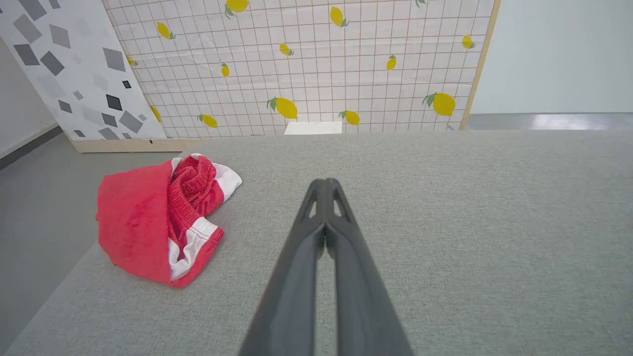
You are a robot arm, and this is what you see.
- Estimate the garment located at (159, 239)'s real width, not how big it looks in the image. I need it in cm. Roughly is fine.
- Around 14 cm.
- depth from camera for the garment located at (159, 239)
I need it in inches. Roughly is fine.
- Around 9 in.
